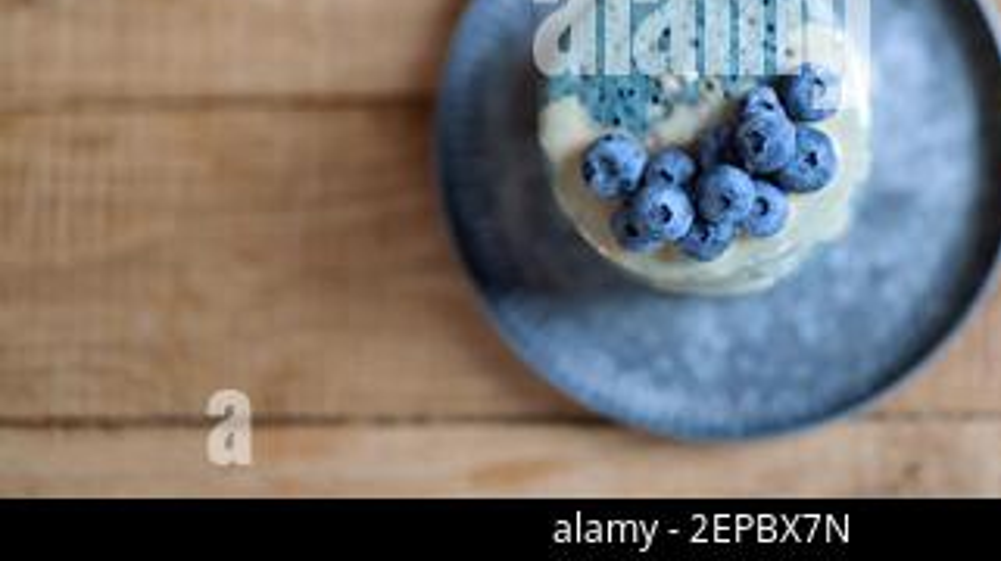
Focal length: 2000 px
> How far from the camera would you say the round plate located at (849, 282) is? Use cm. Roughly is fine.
50
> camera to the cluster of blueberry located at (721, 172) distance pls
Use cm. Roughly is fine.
43
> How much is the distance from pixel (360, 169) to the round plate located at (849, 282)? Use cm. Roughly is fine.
13
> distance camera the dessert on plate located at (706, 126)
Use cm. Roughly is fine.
44
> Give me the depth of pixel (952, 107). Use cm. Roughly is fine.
50
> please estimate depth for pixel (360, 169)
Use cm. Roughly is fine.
52
